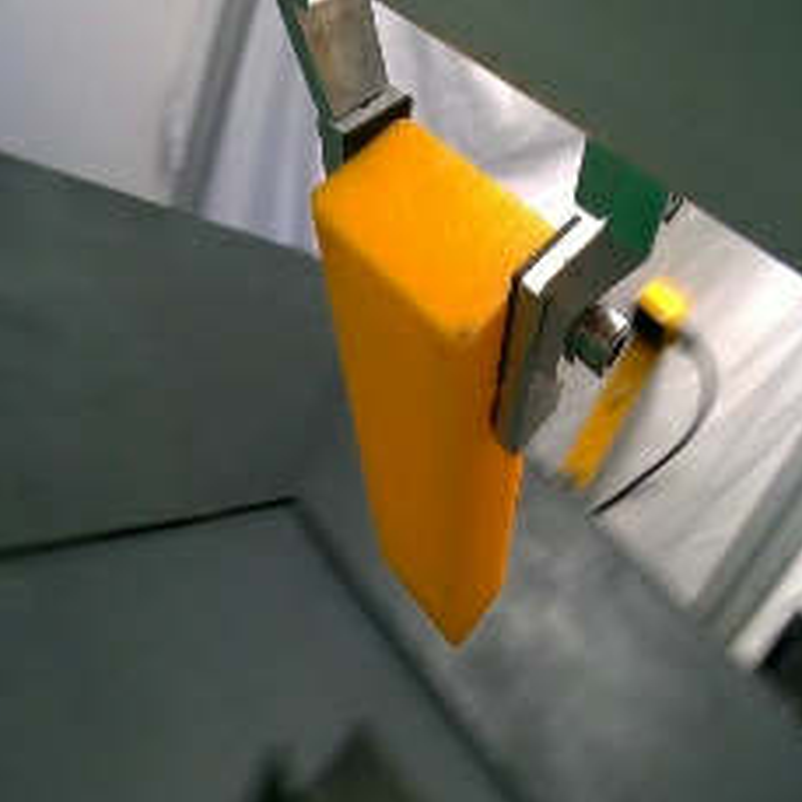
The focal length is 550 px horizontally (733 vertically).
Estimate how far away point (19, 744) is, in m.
0.294
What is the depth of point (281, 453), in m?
0.564
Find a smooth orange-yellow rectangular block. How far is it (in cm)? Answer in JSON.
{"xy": [422, 250], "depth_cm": 11.2}
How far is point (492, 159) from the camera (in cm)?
72.4
